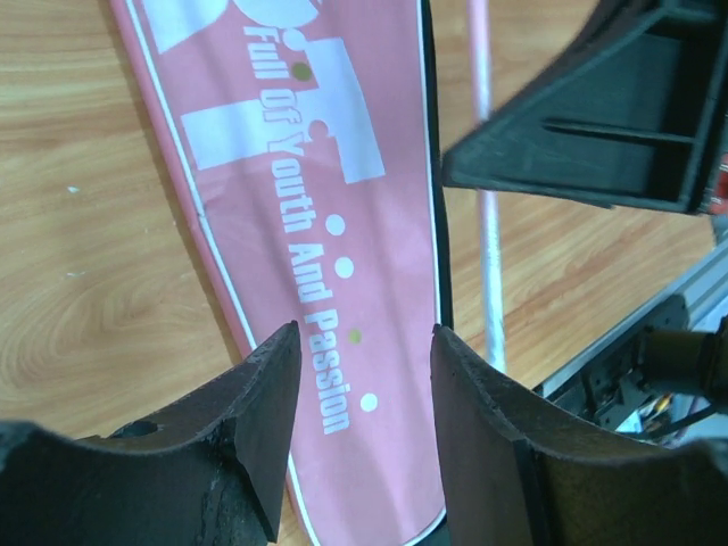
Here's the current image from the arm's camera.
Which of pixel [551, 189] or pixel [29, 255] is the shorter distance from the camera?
pixel [551, 189]
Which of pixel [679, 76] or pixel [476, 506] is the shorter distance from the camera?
pixel [476, 506]
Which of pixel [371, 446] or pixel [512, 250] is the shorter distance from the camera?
pixel [371, 446]
